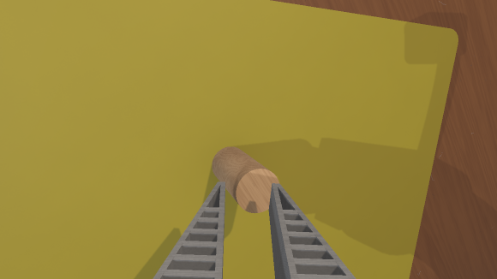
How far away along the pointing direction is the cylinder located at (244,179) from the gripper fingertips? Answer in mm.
14 mm
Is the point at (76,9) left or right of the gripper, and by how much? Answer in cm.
9.7 cm left
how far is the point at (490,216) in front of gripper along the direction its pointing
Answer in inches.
4.4 in
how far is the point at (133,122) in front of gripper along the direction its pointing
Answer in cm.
5.5 cm
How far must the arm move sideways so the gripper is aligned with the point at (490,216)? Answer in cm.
24.3 cm right
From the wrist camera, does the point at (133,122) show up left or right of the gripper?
left
